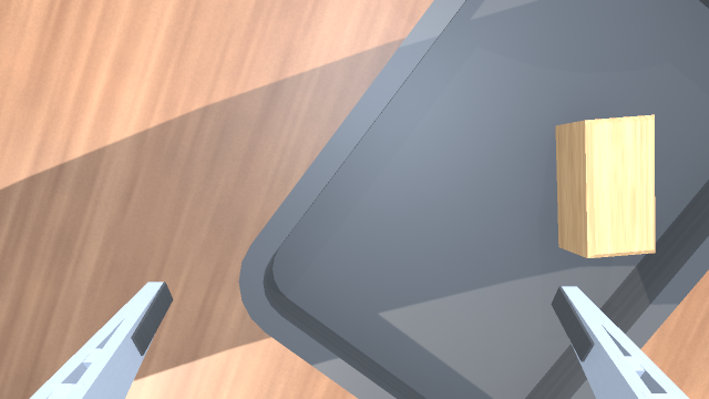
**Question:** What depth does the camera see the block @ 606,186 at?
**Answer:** 11.1 cm

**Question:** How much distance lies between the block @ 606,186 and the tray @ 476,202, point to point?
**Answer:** 3.8 cm

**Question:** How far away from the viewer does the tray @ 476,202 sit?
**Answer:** 13.0 cm

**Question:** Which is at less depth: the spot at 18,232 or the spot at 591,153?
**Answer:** The spot at 591,153

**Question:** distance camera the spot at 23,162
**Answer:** 12.9 cm

